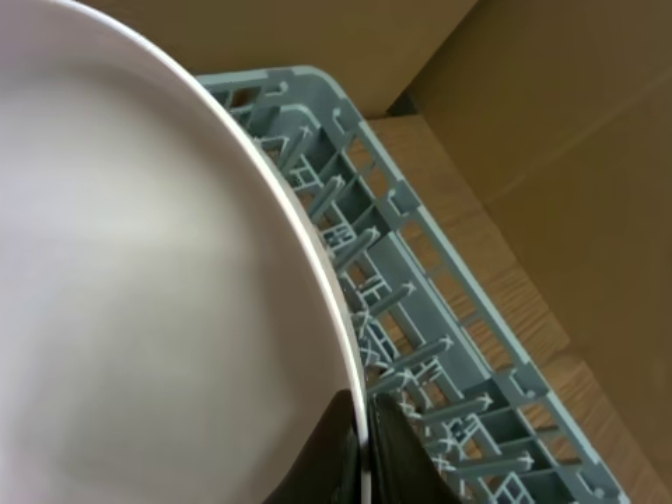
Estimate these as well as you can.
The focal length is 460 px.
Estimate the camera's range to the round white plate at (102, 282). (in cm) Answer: 13.2 cm or so.
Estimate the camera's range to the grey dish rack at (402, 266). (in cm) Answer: 42.0 cm or so.
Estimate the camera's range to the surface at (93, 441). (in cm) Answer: 14.1 cm or so.
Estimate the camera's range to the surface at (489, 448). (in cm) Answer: 40.6 cm or so.
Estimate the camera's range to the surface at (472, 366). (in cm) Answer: 40.5 cm or so.
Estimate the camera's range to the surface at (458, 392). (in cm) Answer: 42.1 cm or so.
